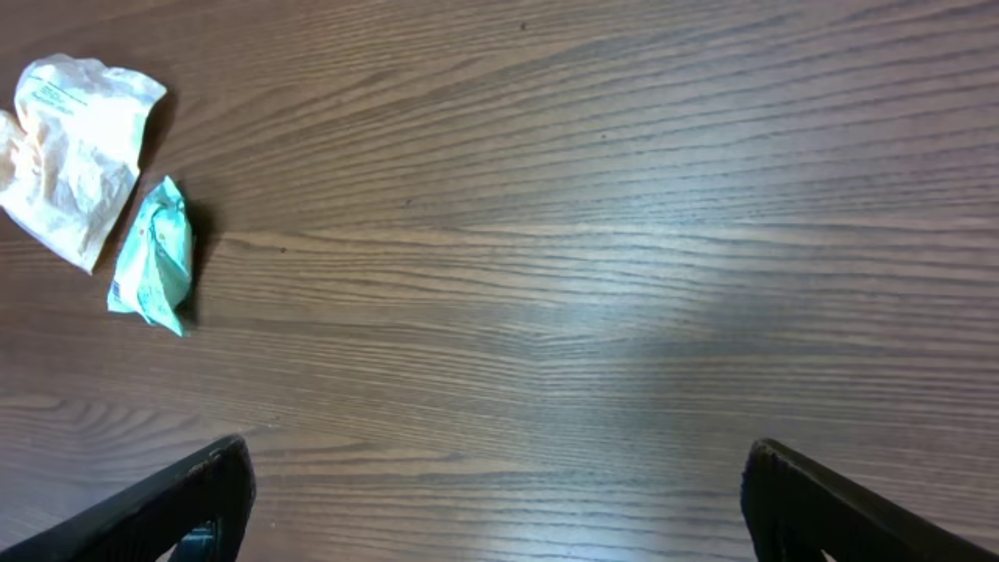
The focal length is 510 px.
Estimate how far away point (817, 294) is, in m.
0.289
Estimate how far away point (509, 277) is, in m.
0.350
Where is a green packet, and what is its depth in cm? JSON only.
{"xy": [150, 286], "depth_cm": 41.6}
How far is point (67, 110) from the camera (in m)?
0.449
